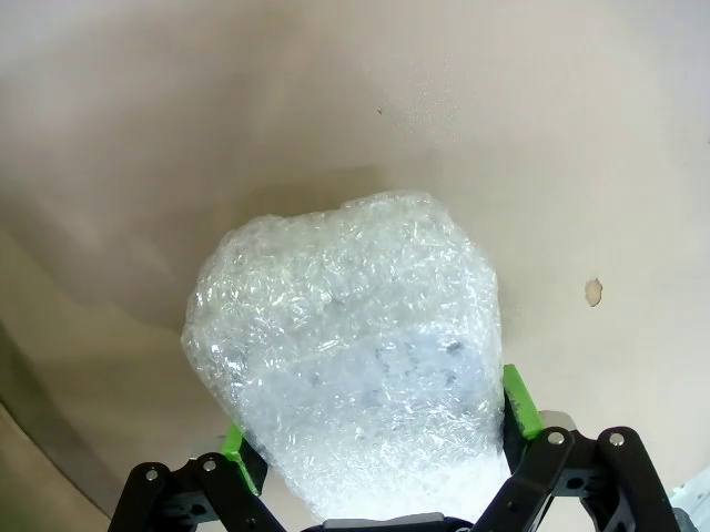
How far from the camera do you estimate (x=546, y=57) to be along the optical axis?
110 millimetres

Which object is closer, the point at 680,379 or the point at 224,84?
the point at 224,84

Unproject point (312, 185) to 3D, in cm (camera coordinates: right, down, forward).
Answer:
(-1.4, -2.7, 12.6)

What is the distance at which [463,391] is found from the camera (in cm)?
10.2

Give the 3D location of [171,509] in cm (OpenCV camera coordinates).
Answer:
(-4.8, 6.3, 8.5)

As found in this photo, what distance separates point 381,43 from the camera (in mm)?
107

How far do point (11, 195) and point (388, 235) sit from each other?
5.76 inches

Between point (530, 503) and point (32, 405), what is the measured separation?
0.24 metres

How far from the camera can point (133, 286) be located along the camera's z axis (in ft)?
0.45

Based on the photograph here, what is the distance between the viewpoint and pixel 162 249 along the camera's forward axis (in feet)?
0.43

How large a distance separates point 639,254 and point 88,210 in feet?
0.74

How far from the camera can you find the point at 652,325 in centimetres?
17.1

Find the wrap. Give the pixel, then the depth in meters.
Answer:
(355, 333), 0.092 meters

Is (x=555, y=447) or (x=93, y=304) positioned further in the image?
(x=93, y=304)

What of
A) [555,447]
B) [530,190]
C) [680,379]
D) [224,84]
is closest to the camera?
[555,447]

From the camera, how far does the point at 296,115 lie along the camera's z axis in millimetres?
116

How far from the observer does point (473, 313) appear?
0.09 m

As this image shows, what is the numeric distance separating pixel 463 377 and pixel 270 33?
0.367ft
